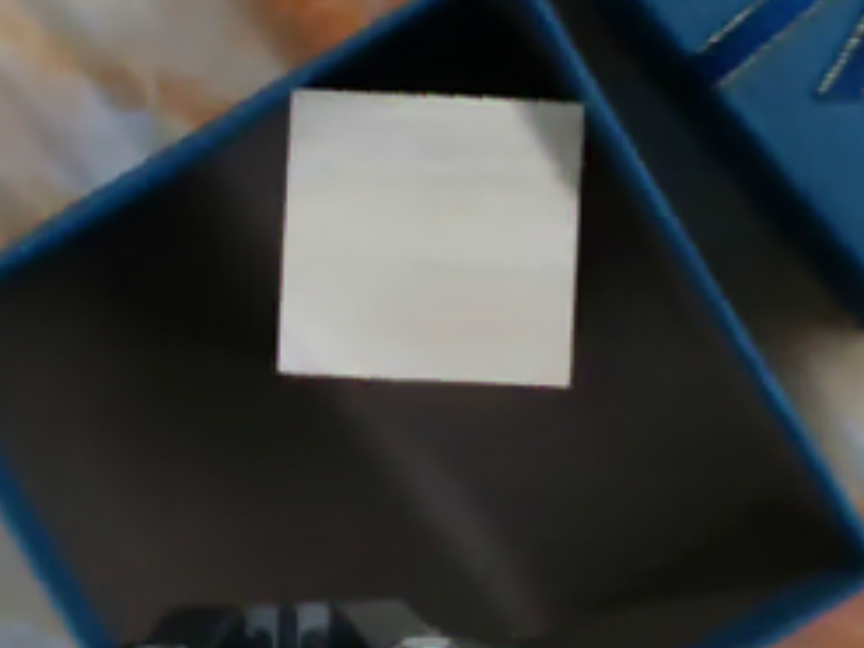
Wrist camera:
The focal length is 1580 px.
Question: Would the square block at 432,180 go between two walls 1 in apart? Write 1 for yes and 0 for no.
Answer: 0

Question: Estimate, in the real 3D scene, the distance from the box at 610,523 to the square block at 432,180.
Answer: 4 in

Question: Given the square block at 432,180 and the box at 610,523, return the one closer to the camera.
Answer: the square block

